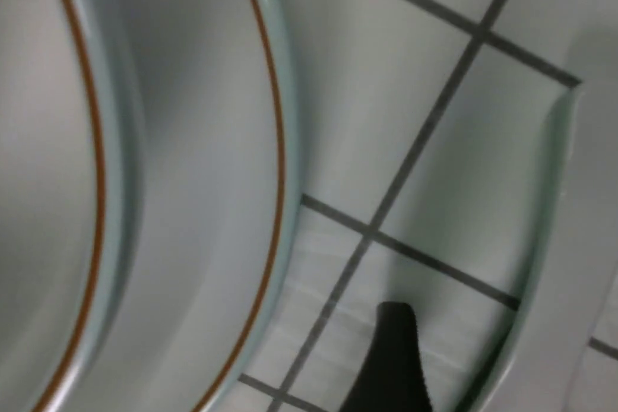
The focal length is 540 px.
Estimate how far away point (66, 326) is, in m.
0.111
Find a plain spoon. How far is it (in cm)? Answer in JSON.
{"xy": [595, 215], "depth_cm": 10.7}
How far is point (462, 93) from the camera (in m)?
0.103
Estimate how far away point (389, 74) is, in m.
0.102
